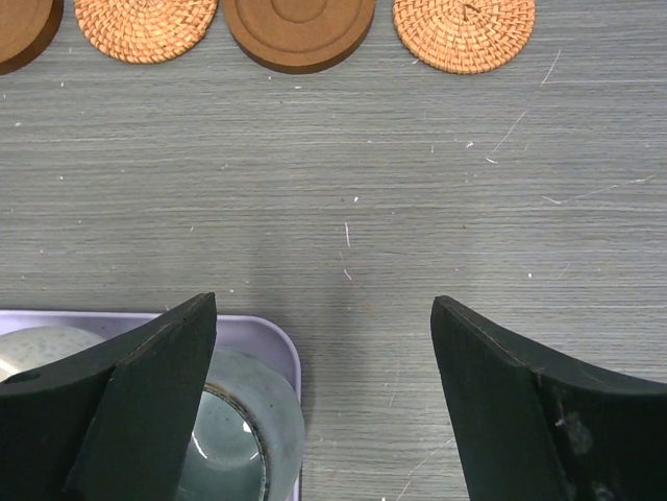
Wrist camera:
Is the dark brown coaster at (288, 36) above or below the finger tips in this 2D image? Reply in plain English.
In the 2D image, the dark brown coaster at (288, 36) is above the finger tips.

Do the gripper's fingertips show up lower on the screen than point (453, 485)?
No.

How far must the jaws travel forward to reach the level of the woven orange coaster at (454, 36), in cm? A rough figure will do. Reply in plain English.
The approach-axis offset between the TCP and the woven orange coaster at (454, 36) is 22 cm.

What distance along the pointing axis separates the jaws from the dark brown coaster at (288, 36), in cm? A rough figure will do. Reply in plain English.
Along the tool axis, the dark brown coaster at (288, 36) sits beyond the tool tip by 22 cm.

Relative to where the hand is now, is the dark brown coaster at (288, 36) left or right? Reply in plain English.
Aligning the TCP with the dark brown coaster at (288, 36) requires a shift to the left.

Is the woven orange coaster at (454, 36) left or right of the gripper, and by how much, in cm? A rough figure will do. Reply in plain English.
The TCP must translate sideways to align with the woven orange coaster at (454, 36), by 9 cm right.

